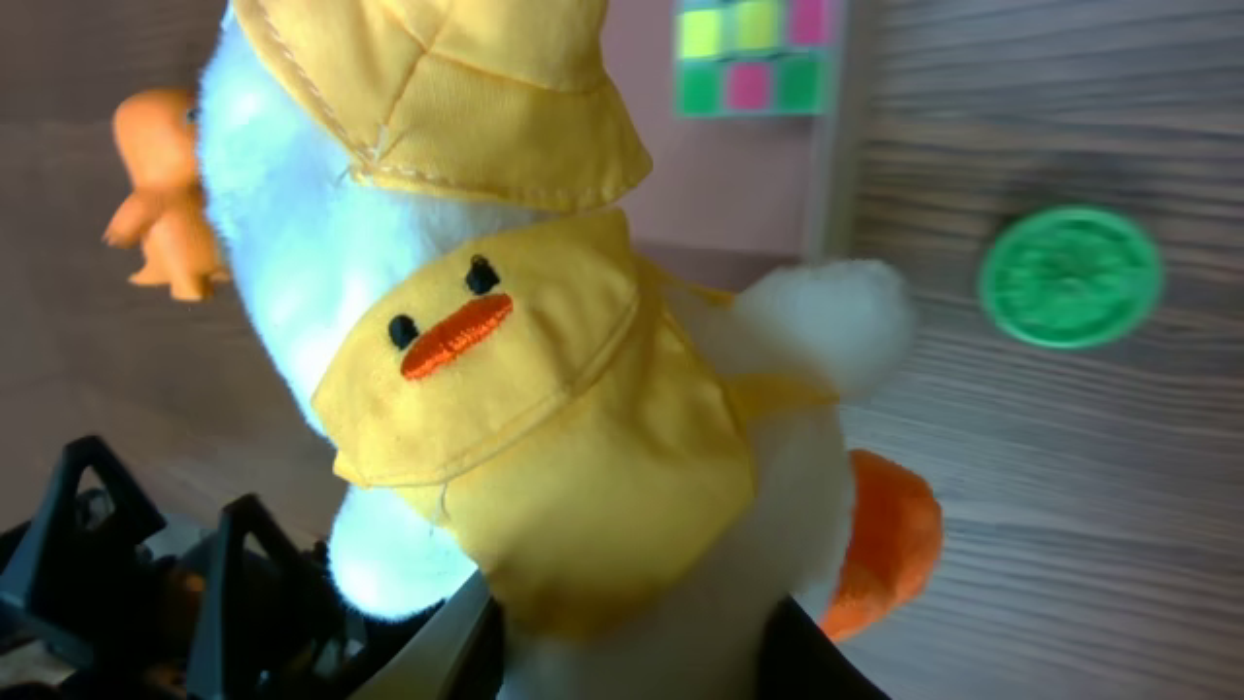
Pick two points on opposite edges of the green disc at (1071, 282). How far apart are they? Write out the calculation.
Physical size ≈ 5.0 cm
Opposite edges: (1071, 207), (1071, 349)
Size in pixels = 349 − 207 = 142 px
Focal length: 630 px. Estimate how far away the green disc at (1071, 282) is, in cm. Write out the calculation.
Distance from the camera = focal length × physical size ÷ size in pixels = 630 × 5.0 ÷ 142 = 22.2 cm
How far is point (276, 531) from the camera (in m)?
0.29
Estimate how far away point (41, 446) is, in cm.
88.0
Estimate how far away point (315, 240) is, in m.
0.07
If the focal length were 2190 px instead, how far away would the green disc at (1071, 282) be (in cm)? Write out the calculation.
Distance from the camera = focal length × physical size ÷ size in pixels = 2190 × 5.0 ÷ 142 = 77.1 cm
